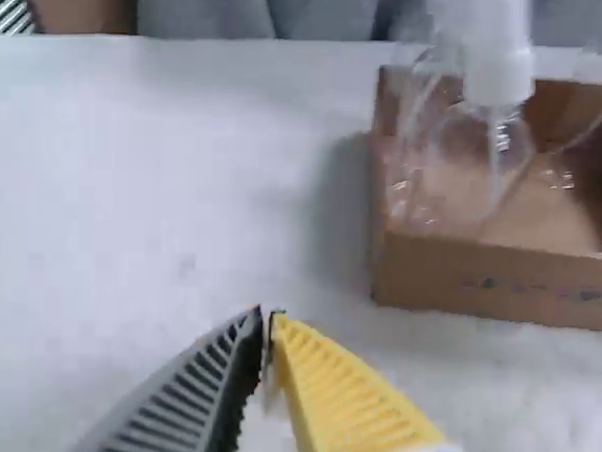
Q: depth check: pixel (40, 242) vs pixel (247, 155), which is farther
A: pixel (247, 155)
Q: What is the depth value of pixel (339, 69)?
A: Looks like 15.9 inches.
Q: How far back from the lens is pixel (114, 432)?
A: I'd say 3.3 inches.
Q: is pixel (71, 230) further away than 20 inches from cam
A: no
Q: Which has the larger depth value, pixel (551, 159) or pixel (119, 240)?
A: I think pixel (551, 159).
